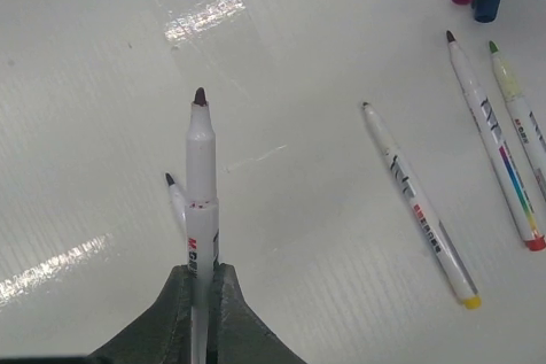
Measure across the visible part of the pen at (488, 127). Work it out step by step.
Real size ≈ 13.4 cm
Edge pixels: (450, 31), (537, 249)
Size in pixels = √((537 − 450)² + (249 − 31)²) = 235 px
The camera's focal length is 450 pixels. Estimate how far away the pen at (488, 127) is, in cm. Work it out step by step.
Distance = focal length × real size ÷ size in pixels = 450 × 13.4 ÷ 235 = 25.7 cm
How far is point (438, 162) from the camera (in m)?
0.25
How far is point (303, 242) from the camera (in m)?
0.24
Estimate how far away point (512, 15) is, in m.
0.26
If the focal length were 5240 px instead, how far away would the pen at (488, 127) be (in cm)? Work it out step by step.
Distance = focal length × real size ÷ size in pixels = 5240 × 13.4 ÷ 235 = 298.8 cm
